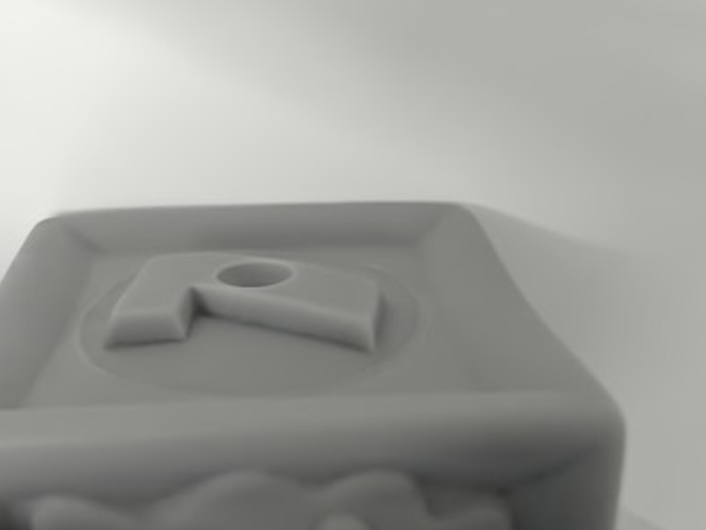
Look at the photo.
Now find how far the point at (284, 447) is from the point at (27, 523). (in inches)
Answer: Just about 0.8 inches.
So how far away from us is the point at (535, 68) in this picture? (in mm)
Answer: 112 millimeters, roughly.
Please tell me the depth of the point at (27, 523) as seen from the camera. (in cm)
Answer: Close to 7.0 centimeters.
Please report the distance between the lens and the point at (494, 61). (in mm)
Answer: Estimated at 111 millimeters.
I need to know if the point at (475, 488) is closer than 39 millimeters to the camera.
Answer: no
